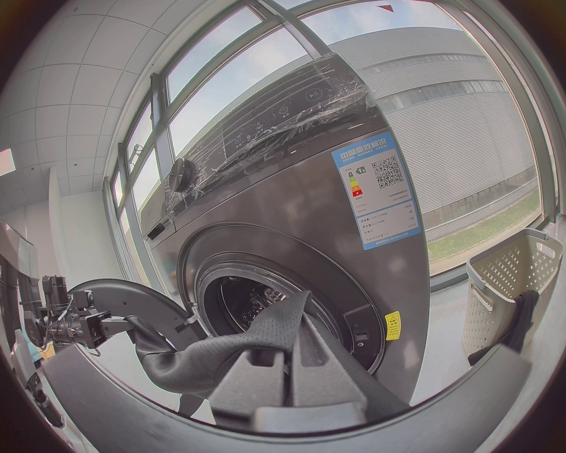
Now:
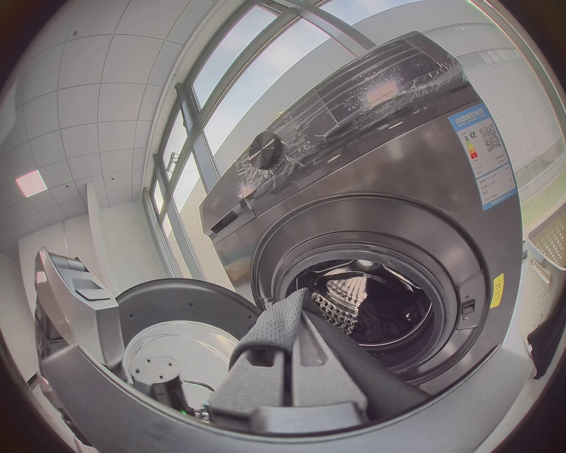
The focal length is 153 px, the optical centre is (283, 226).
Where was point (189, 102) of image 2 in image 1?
[160, 95]
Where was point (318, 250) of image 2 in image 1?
[220, 267]
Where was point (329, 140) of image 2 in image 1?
[220, 174]
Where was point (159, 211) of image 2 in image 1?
[118, 205]
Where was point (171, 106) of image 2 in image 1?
[143, 96]
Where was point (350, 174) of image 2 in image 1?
[236, 206]
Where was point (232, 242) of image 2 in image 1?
[163, 250]
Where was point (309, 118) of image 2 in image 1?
[212, 150]
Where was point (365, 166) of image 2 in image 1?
[247, 200]
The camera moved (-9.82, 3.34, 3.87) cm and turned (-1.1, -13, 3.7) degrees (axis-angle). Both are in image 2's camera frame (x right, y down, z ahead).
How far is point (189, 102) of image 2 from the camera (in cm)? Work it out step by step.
Match in image 1: (160, 95)
Lens distortion: too large to triangulate
Estimated depth ≈ 135.1 cm
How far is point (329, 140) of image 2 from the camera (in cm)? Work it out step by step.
Match in image 1: (220, 174)
Lens distortion: too large to triangulate
Estimated depth ≈ 16.4 cm
